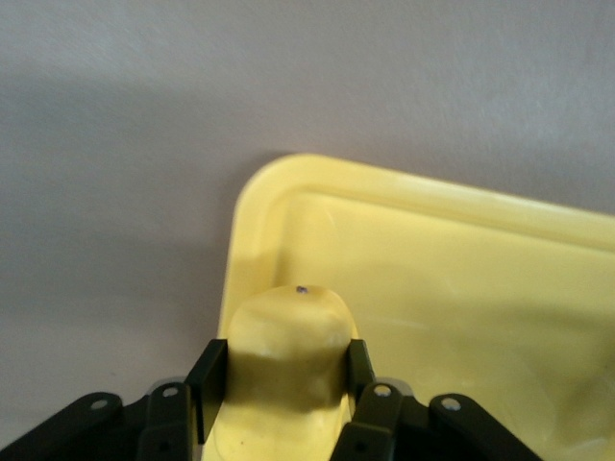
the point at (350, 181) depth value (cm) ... 19
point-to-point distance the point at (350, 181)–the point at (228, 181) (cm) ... 7
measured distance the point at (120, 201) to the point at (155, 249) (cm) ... 3
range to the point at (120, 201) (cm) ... 22
